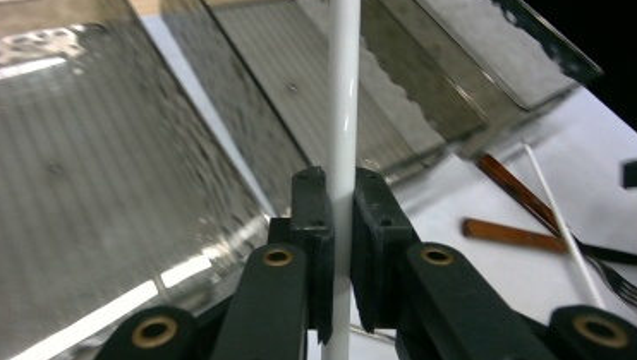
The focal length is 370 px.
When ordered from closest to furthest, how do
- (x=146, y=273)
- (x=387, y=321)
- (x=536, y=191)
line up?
1. (x=387, y=321)
2. (x=146, y=273)
3. (x=536, y=191)

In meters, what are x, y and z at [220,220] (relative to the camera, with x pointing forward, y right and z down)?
(0.239, -0.064, 0.026)

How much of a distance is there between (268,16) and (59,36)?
191mm

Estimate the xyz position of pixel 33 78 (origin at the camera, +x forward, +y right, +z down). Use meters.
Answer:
(0.262, -0.210, -0.075)

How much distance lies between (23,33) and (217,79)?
16.0 cm

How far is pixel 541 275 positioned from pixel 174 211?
0.977 ft

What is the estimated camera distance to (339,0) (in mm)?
90

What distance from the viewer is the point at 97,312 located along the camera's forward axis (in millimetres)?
201

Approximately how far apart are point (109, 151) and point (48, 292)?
0.097 meters

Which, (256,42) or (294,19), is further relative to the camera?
(294,19)

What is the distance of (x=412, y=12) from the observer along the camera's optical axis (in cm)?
34.3

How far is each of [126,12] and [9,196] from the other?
138 mm

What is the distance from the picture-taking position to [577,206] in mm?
378

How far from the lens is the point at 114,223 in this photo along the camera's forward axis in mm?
229

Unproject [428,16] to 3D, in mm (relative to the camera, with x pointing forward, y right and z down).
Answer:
(335, 98, -148)

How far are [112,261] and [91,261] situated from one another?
0.037 feet

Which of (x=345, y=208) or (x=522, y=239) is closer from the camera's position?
(x=345, y=208)

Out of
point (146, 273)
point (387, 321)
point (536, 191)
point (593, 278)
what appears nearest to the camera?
point (387, 321)

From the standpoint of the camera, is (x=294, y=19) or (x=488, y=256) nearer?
(x=488, y=256)

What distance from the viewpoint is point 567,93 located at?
0.348m

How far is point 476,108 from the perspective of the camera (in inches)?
11.04

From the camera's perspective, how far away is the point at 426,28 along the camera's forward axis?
33.8 cm

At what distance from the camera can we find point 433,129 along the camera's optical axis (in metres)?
0.317
